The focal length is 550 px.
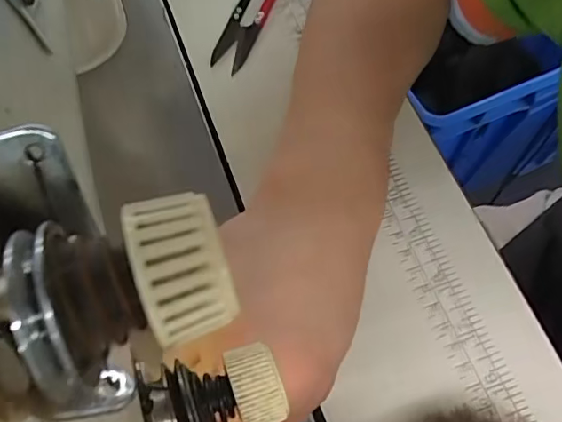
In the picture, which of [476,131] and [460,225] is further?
[476,131]

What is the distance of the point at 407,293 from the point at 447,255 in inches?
1.21

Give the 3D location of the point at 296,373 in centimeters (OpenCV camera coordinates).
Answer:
(0.5, 5.8, 19.8)

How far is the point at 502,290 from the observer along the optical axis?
281mm

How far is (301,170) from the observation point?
0.244 metres

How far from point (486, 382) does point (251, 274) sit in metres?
0.130

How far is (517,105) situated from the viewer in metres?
0.797

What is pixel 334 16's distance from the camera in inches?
11.16

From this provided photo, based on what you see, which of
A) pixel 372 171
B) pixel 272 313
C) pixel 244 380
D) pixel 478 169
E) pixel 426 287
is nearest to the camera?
pixel 244 380

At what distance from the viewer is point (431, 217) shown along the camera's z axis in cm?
29.6

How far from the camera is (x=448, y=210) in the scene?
0.299 m

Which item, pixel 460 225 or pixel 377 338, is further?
pixel 460 225

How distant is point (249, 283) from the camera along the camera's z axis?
0.674ft

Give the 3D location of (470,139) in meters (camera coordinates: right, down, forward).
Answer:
(0.289, -0.110, 0.848)

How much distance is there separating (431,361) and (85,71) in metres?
0.263

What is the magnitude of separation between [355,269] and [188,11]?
0.309 metres

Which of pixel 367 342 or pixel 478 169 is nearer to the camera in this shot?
pixel 367 342

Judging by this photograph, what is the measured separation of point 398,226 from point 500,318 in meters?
0.066

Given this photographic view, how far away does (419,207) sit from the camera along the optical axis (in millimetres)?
298

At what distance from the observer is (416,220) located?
295mm

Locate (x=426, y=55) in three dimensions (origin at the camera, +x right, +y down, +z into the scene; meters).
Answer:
(0.080, -0.085, 0.302)

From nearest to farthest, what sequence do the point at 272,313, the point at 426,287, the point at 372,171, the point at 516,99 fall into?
the point at 272,313 → the point at 372,171 → the point at 426,287 → the point at 516,99

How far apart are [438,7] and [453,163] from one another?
24.21 inches
